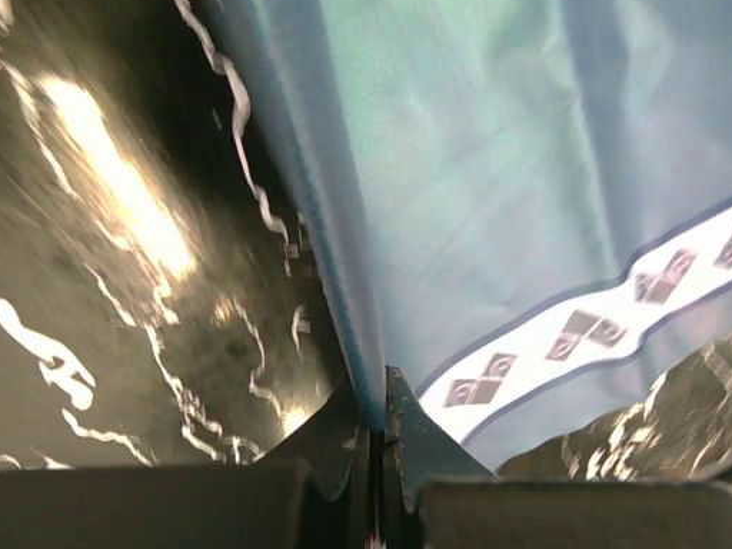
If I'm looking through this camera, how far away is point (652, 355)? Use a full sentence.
From the lens, point (652, 355) is about 293mm away.
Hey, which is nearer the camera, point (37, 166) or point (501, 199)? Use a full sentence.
Comparing point (37, 166) with point (501, 199), the nearer to the camera is point (37, 166).
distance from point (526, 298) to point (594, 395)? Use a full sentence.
A string stretched from point (526, 298) to point (594, 395) would measure 90mm.
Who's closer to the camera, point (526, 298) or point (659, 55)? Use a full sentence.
Looking at point (526, 298) and point (659, 55), the camera sits closer to point (659, 55).
